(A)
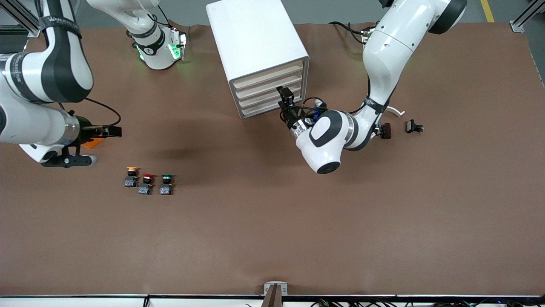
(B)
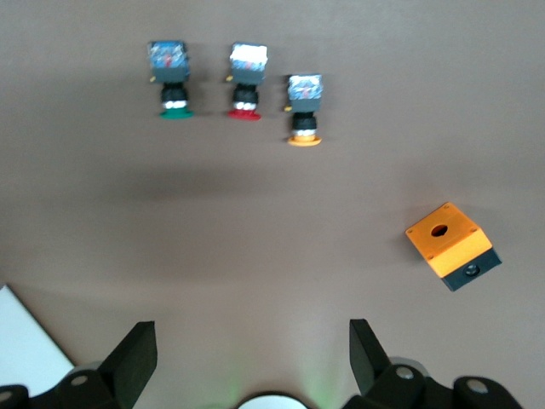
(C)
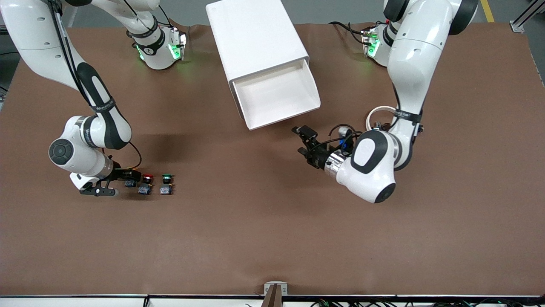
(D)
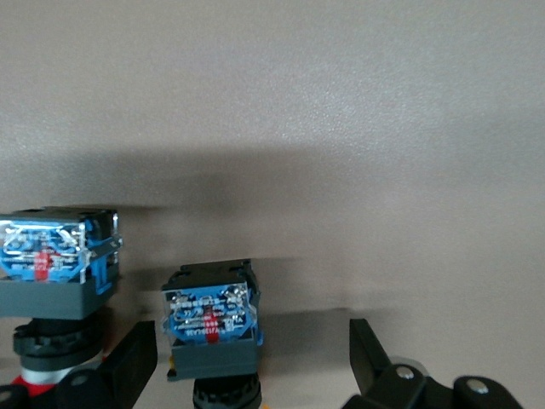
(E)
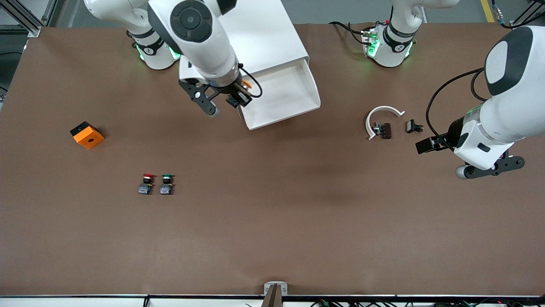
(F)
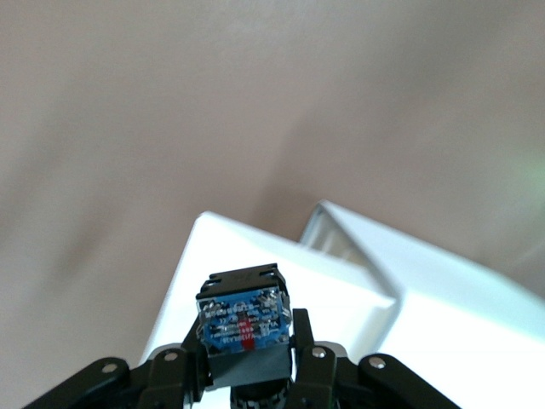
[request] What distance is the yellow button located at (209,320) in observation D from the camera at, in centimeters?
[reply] 12.9 centimetres.
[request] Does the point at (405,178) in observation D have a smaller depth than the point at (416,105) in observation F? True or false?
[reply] True.
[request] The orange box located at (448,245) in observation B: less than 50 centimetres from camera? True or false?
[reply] True.
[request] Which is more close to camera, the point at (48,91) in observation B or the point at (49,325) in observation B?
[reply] The point at (48,91) in observation B.
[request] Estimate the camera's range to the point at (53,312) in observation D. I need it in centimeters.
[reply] 12.5 centimetres.
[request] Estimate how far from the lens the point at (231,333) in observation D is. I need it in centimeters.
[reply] 13.0 centimetres.
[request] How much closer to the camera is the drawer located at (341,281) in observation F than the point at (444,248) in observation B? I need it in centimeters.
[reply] 15.5 centimetres.
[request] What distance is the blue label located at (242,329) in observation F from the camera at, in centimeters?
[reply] 13.0 centimetres.
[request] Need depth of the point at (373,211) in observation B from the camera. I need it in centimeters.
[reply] 45.4 centimetres.
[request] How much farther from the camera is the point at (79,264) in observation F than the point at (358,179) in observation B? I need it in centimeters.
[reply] 7.4 centimetres.
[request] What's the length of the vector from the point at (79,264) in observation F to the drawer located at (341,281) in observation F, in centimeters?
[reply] 44.1 centimetres.
